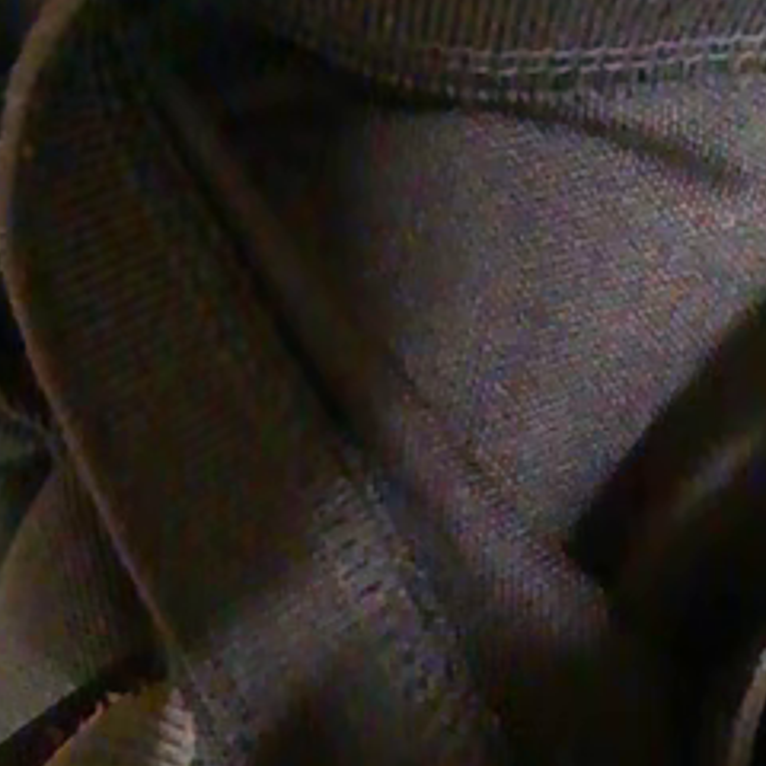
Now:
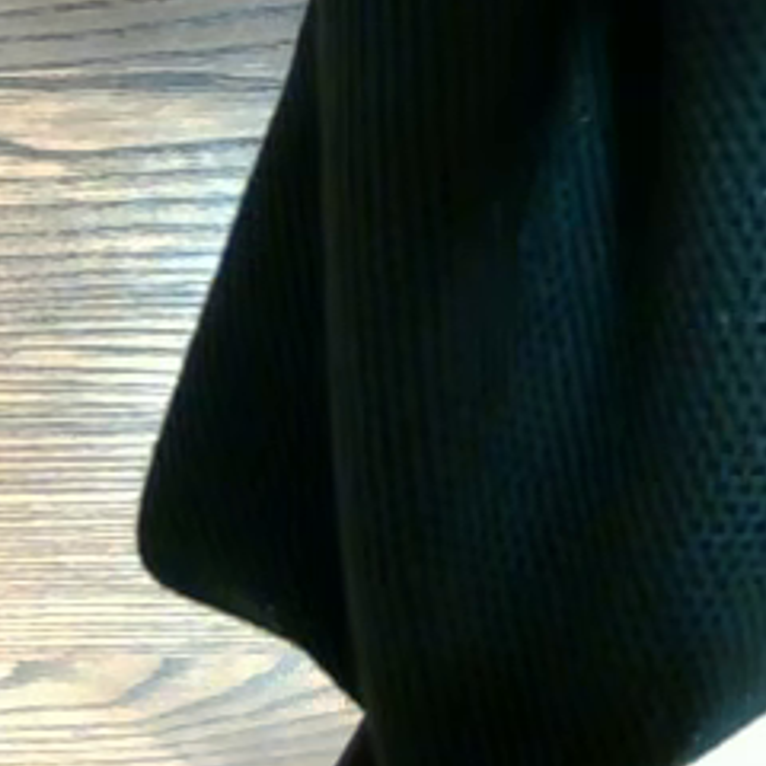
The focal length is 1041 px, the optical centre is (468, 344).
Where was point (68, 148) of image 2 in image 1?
out of view
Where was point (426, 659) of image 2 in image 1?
moved
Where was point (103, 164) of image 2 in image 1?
out of view
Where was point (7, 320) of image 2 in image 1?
out of view
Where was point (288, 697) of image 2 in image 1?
out of view
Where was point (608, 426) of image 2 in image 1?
moved
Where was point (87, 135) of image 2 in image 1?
out of view
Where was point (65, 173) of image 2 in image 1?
out of view
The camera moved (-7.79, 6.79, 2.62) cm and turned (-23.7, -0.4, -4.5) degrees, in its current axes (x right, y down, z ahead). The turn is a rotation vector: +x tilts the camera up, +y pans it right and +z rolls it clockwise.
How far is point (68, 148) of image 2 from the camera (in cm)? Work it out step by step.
In image 1: out of view, so can't triangulate
Depth ≈ 17.5 cm
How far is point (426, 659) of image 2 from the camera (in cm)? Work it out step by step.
In image 1: it moved, so can't triangulate
Depth ≈ 7.1 cm
